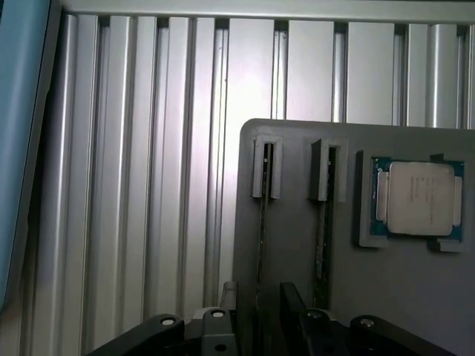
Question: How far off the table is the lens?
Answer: 19.2 cm.

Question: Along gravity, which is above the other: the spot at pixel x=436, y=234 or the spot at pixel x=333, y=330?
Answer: The spot at pixel x=333, y=330.

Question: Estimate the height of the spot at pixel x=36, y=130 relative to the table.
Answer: 2.4 cm.

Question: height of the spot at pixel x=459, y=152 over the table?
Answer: 1.7 cm.

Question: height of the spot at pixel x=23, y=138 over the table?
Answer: 3.2 cm.

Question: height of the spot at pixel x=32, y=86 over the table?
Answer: 3.0 cm.

